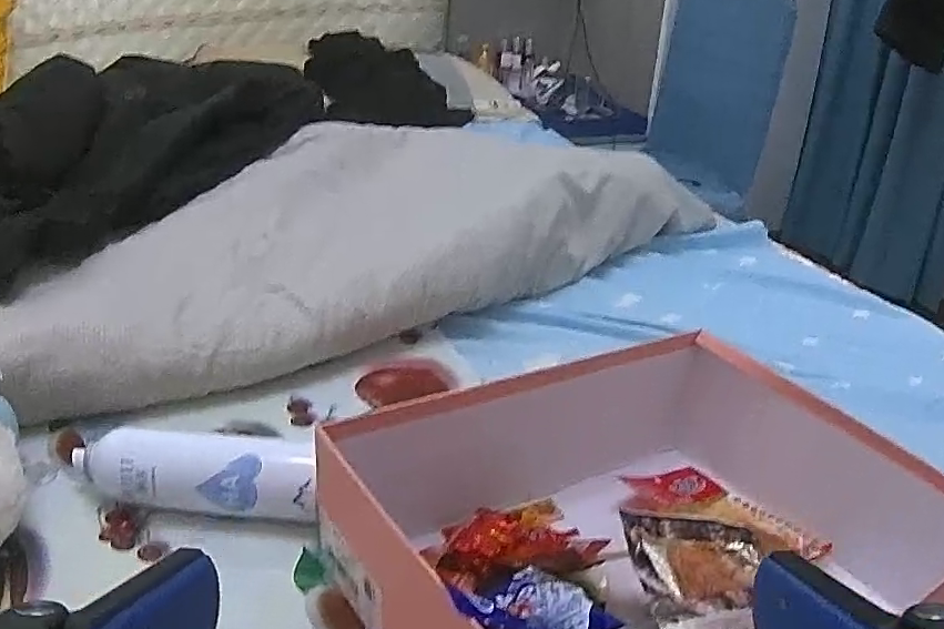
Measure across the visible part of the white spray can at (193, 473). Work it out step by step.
Real size ≈ 5.8 cm
Edges: (190, 511), (197, 431)
Size in the image = √((197 − 190)² + (511 − 431)²) = 80 px
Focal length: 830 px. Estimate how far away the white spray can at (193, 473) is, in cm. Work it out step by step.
Distance from the camera = focal length × real size / size in the image = 830 × 5.8 / 80 = 60.2 cm
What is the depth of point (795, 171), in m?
2.655
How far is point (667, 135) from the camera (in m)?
2.101
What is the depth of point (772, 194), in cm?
266.2
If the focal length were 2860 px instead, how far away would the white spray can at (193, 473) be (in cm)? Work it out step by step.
Distance from the camera = focal length × real size / size in the image = 2860 × 5.8 / 80 = 207.3 cm
